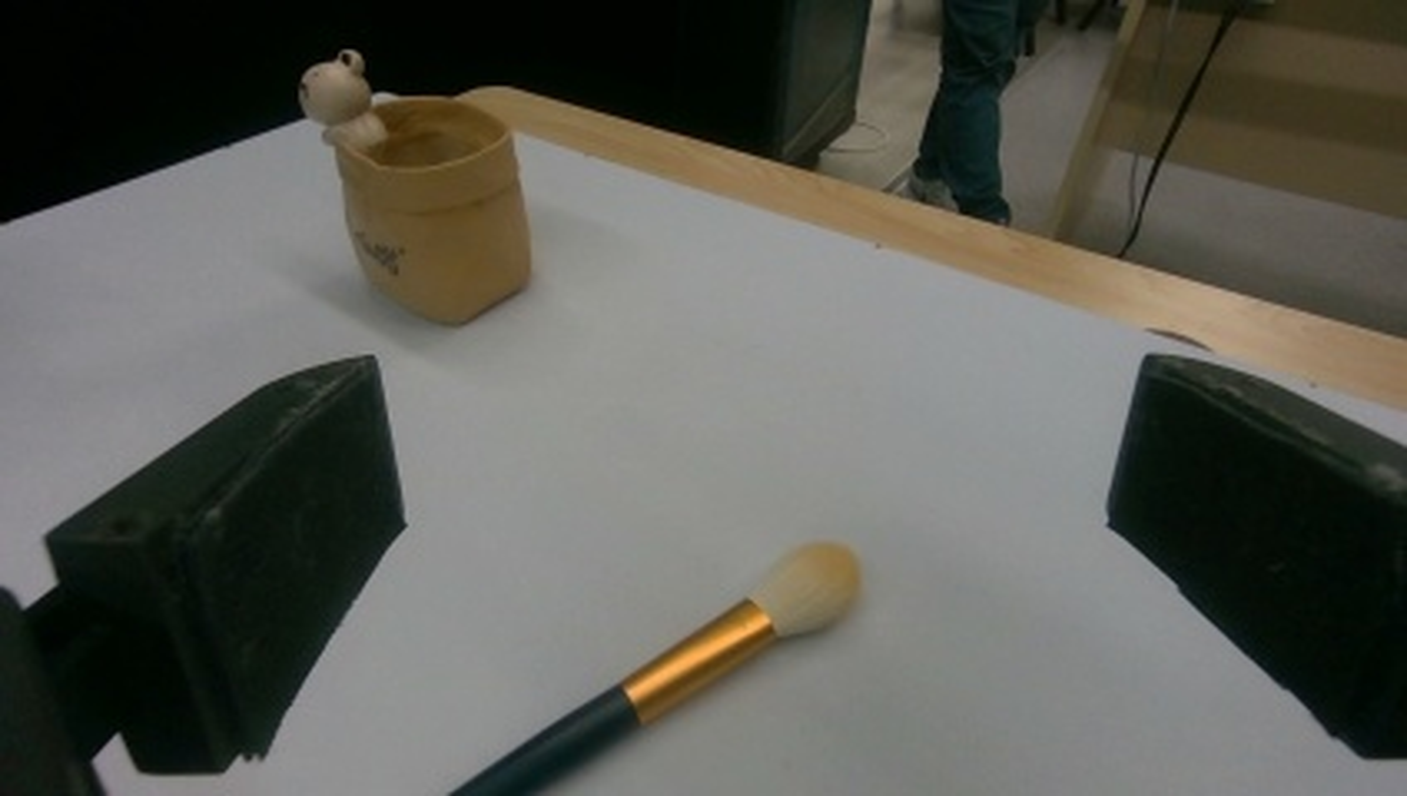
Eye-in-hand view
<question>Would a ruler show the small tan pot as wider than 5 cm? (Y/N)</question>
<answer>Y</answer>
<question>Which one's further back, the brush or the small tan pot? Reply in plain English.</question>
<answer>Between the small tan pot and the brush, the one that lies farther from the camera is the small tan pot.</answer>
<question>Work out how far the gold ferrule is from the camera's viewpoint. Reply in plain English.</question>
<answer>Looking through the camera, the gold ferrule is about 20.5 cm away.</answer>
